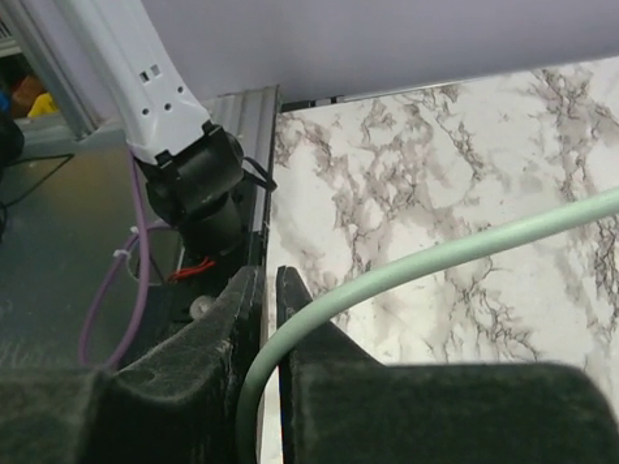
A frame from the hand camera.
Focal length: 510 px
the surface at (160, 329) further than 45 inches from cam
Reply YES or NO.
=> NO
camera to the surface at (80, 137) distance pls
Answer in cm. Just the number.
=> 74.9
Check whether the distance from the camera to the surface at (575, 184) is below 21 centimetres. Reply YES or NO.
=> NO
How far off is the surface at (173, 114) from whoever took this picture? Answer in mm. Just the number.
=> 407
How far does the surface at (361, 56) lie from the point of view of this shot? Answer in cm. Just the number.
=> 69.4
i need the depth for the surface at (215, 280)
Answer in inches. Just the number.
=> 20.1
